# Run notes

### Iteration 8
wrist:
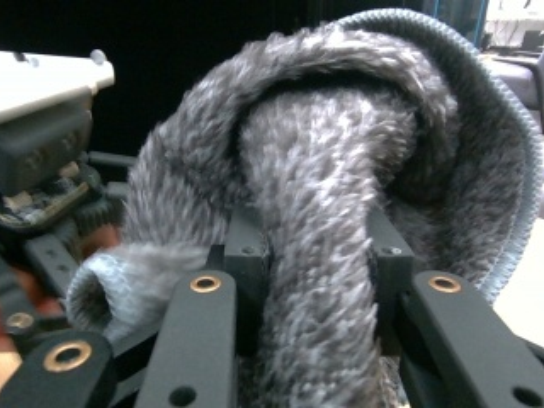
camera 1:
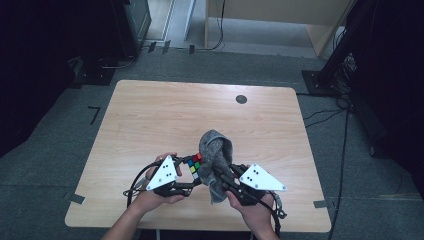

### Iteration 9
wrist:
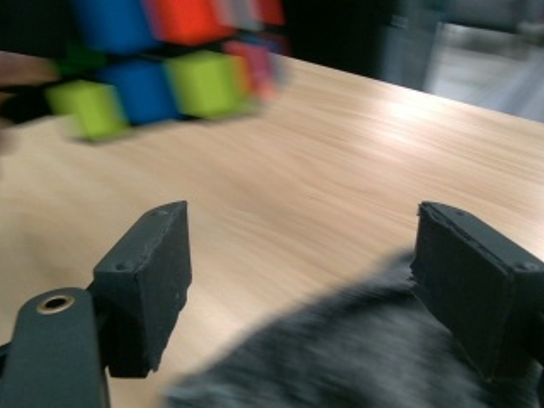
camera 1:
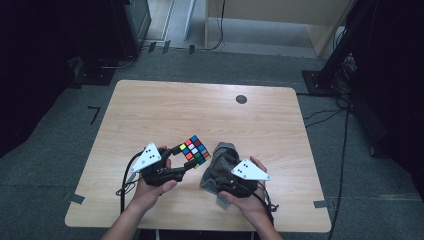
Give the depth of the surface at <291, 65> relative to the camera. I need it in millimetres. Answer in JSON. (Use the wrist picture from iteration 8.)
{"value_mm": 88}

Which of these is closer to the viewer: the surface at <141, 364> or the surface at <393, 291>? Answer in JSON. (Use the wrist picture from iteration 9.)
{"value": "surface at <141, 364>"}

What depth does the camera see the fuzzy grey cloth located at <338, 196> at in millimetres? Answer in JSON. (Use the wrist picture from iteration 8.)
{"value_mm": 78}

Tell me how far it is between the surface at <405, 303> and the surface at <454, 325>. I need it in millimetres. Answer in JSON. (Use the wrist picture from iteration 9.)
{"value_mm": 137}

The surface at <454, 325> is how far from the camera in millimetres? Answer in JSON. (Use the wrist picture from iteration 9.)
{"value_mm": 84}

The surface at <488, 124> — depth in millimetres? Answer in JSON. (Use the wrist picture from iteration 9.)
{"value_mm": 420}

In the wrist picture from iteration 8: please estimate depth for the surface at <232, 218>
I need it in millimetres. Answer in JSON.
{"value_mm": 88}

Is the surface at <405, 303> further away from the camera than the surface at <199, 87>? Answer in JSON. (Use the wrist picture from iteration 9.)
{"value": true}

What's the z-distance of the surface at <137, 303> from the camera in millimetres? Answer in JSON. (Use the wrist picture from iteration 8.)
{"value_mm": 89}

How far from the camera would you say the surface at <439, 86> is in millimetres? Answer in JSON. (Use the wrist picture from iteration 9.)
{"value_mm": 2261}

